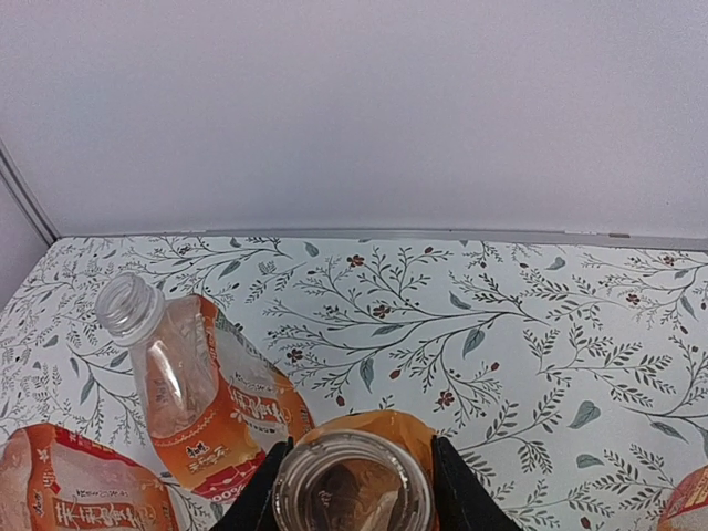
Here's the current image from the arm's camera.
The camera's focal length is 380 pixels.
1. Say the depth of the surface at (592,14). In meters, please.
0.231 meters
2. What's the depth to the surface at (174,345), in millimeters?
149 millimeters
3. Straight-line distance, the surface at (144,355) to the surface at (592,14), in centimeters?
39.9 centimeters
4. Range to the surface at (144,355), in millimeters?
140 millimeters
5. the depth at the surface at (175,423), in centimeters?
14.2 centimeters
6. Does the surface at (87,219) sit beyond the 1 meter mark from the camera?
no
